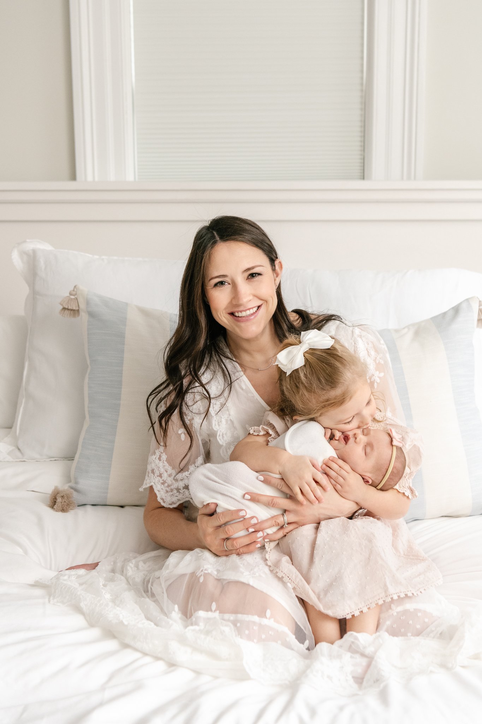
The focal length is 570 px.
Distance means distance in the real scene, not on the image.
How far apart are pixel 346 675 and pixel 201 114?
2.07m

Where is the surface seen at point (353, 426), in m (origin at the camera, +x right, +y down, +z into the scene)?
(0.25, 0.14, 1.24)

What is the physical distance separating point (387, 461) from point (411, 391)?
322mm

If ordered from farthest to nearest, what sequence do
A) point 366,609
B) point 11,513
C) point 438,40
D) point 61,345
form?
point 438,40 → point 61,345 → point 11,513 → point 366,609

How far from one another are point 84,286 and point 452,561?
1282 millimetres

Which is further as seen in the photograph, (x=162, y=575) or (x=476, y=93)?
(x=476, y=93)

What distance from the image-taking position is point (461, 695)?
0.79 meters

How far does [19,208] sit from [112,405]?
44.3 inches

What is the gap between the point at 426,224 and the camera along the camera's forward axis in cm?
219

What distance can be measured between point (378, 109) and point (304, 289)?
918 mm

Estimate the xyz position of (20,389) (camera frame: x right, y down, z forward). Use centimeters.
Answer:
(-71, 9, 184)

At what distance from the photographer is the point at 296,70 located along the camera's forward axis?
2.25 metres

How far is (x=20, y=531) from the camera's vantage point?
1.35 m

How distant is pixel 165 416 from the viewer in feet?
4.60

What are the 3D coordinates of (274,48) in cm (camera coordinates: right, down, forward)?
(13, -123, 224)

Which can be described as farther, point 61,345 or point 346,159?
point 346,159

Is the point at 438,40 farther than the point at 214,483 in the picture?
Yes

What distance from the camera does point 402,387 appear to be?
147cm

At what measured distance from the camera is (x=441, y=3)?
216 cm

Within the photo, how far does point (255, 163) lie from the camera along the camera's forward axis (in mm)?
2305

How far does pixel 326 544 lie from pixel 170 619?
1.07 ft

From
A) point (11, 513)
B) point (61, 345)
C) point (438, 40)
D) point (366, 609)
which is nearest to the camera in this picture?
point (366, 609)

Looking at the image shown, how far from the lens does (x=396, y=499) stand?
1213mm
